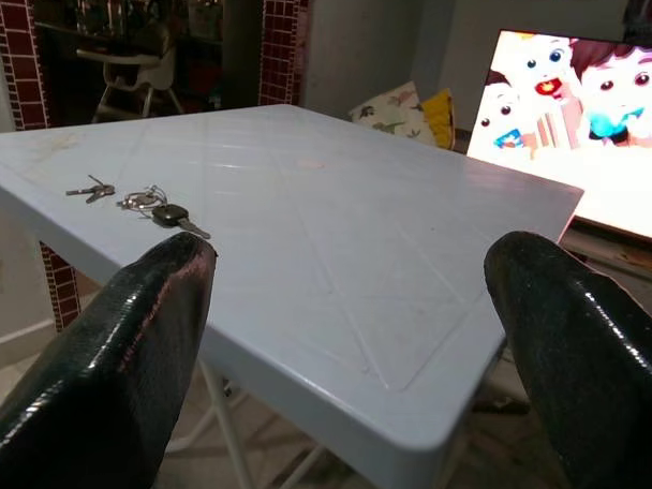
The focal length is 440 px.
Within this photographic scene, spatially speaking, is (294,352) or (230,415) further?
(230,415)

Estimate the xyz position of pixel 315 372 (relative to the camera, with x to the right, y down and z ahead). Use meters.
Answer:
(-0.007, 0.085, 0.288)

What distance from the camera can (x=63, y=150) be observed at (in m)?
0.63

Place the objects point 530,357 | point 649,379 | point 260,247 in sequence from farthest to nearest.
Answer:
1. point 260,247
2. point 530,357
3. point 649,379

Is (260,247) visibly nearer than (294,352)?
No

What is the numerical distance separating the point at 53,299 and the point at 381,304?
1.14 m

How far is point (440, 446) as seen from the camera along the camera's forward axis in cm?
24.7

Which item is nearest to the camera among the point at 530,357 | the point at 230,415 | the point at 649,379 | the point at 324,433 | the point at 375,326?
the point at 649,379

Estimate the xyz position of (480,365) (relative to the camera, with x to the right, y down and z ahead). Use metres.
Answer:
(0.113, 0.088, 0.315)

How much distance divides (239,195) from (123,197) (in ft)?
0.44

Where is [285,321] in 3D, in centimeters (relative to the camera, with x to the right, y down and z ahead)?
(-3.1, 5.9, 33.3)

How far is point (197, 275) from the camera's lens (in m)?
0.09

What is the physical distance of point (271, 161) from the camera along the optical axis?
0.70 metres

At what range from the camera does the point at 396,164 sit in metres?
0.83

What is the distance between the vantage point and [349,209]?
55.5cm

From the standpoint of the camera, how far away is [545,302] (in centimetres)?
7.9

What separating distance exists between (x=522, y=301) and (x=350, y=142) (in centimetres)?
85.2

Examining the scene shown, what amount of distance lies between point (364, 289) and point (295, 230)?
0.12 m

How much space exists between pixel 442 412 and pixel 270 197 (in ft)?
1.17

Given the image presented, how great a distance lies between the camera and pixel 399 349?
321 millimetres

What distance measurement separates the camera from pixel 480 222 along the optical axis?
581 mm

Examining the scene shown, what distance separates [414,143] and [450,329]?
698 mm

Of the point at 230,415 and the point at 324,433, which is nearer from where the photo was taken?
the point at 324,433
